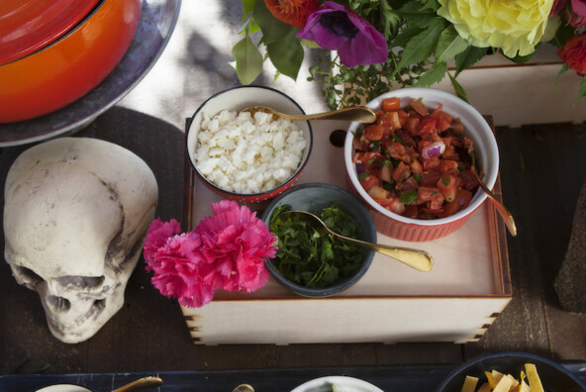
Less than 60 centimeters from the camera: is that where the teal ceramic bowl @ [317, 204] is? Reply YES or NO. NO
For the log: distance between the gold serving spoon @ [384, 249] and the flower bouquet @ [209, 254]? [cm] I'd say 16.6 centimeters.
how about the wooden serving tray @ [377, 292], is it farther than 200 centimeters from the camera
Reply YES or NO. NO
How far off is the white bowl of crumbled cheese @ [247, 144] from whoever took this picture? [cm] It's roughly 96.1 centimeters from the lens.
